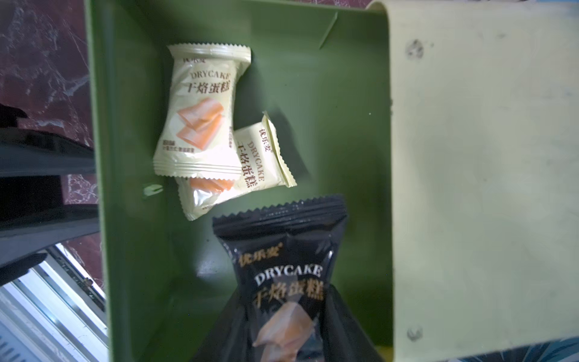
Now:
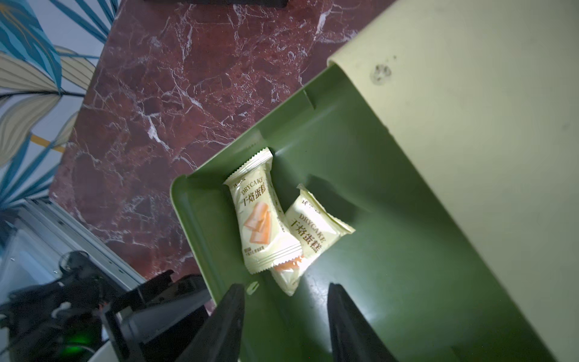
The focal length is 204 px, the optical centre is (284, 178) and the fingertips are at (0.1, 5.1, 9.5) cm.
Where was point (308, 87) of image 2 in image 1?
[341, 13]
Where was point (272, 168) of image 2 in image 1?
[244, 75]
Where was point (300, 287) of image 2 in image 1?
[207, 215]
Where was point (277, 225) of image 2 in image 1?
[225, 136]
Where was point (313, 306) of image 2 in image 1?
[211, 239]
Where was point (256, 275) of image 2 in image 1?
[162, 178]
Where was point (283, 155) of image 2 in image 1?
[261, 70]
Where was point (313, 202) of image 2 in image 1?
[270, 137]
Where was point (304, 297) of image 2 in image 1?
[206, 227]
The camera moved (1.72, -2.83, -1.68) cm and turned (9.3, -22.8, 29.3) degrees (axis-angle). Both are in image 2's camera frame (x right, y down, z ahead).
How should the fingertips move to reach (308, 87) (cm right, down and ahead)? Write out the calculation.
In image 1: (341, 13)
Lens distortion: small
With the camera's turn undone = (341, 13) rotated by (-9.3, 22.8, -29.3) degrees = (339, 21)
Shift in y = 21 - 87 = -66 px
Pixels from centre = 21 - 178 = -157 px
Depth = (focal length * move down - pixels from centre * move ahead) / shift = (204 * (-2.83) - (-157) * (-1.68)) / (-66) = (-577.32 - 263.76) / (-66) = -841.08 / (-66) = 12.7 cm
Right of the camera ~ 1.5 cm
Down from the camera ~ -5.2 cm
From the fingertips = (right, down, depth) - fingertips = (1.5, -5.2, 12.7) - (0.1, 5.1, 9.5) = (1.4, -10.3, 3.2) cm
Between the fingers? no
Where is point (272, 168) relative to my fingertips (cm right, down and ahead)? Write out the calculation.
In image 1: (244, 75)
Lens distortion: small, but non-square pixels can throw off triangulation
Depth ~ 18.7 cm
Right of the camera = (x - centre x) * depth / focal length = (272 - 284) * 18.7 / 204 = -1.1 cm
Down from the camera = (y - centre y) * depth / focal length = (168 - 178) * 18.7 / 204 = -0.9 cm
From the fingertips = (right, down, depth) - fingertips = (-1.1, -0.9, 18.7) - (0.1, 5.1, 9.5) = (-1.2, -6.0, 9.2) cm
Between the fingers? no
